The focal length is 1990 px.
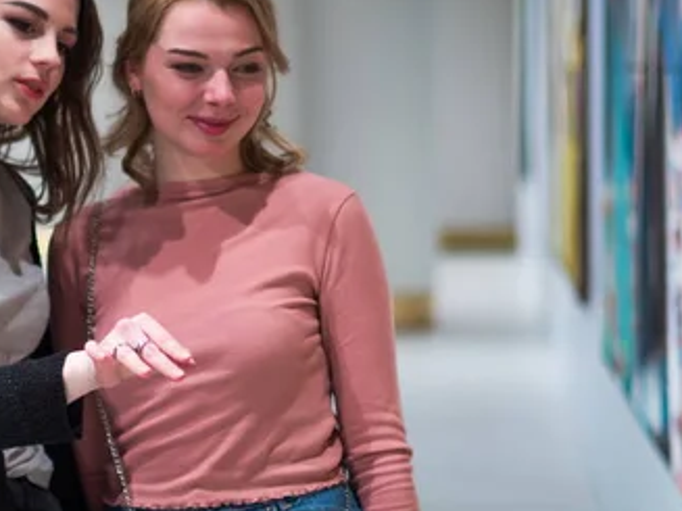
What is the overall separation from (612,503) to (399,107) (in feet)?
18.3

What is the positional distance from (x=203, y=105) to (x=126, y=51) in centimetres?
15

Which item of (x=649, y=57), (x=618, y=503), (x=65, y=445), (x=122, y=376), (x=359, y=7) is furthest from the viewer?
(x=359, y=7)

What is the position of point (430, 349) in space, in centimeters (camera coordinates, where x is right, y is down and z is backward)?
(52, 55, -1158)

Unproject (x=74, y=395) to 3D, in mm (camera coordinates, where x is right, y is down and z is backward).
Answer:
(-318, 167, -2357)

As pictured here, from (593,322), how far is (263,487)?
17.3 feet

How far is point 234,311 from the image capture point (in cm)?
264

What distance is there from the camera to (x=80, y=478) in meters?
2.75

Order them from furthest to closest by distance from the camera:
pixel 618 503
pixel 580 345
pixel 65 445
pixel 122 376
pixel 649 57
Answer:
pixel 580 345 > pixel 618 503 > pixel 649 57 > pixel 65 445 > pixel 122 376

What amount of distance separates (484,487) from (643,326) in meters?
2.35

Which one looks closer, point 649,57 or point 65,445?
point 65,445

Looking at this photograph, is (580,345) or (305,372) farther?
(580,345)

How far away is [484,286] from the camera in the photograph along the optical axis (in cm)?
1547

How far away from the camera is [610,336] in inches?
259

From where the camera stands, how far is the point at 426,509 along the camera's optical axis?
7214mm

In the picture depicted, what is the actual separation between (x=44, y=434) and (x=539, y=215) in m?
13.2

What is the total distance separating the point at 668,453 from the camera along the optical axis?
480 centimetres

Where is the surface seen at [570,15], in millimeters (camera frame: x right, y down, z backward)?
(1088, -1138, -9457)

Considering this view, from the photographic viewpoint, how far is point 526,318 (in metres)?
13.2

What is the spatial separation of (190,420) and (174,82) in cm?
45

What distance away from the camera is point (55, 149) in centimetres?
283

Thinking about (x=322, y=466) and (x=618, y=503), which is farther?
(x=618, y=503)

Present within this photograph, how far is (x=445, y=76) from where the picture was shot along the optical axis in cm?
2024
